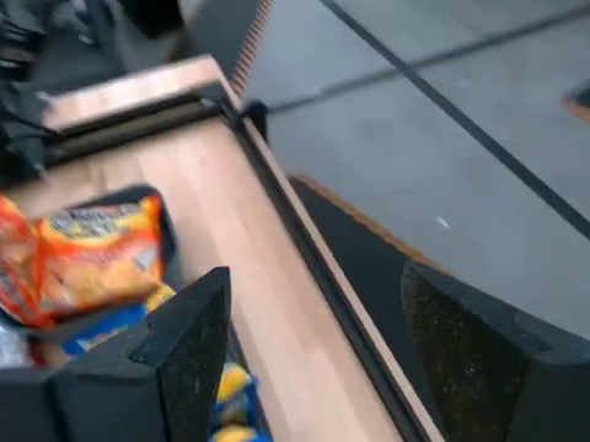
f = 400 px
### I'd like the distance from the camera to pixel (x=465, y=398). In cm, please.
7.5

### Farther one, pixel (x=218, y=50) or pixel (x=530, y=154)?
pixel (x=218, y=50)

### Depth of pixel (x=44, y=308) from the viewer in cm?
40.7

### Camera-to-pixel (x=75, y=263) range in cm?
41.4

